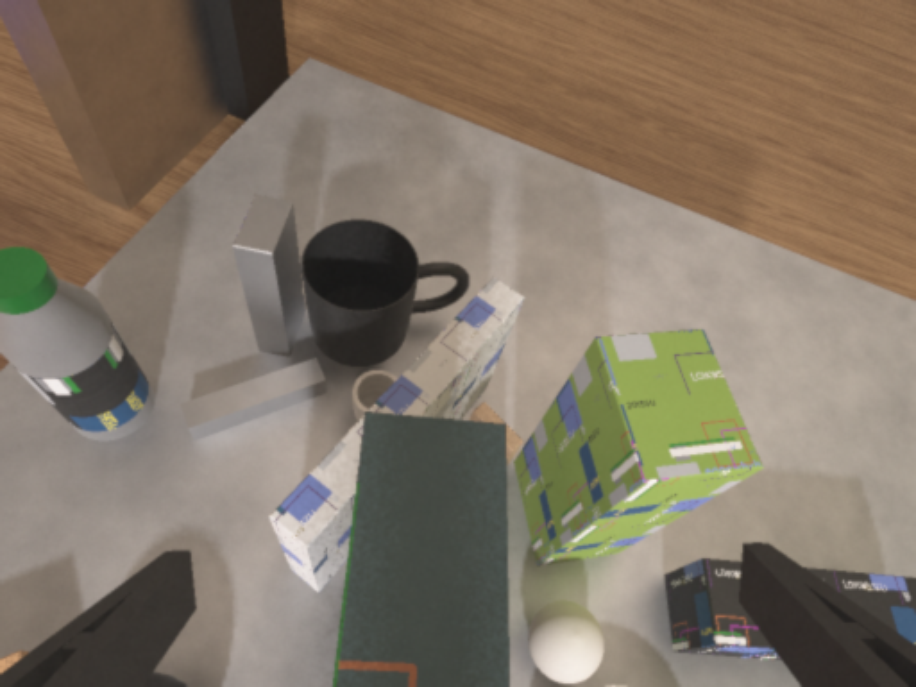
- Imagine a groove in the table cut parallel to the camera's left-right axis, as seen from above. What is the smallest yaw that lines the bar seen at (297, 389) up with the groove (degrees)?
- 27°
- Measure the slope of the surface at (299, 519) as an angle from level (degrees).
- 0°
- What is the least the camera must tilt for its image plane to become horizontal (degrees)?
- 32°
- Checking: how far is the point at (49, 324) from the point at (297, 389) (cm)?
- 14.8cm
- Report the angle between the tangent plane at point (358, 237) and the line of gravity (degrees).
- 1°
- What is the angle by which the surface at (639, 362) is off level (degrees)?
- 0°
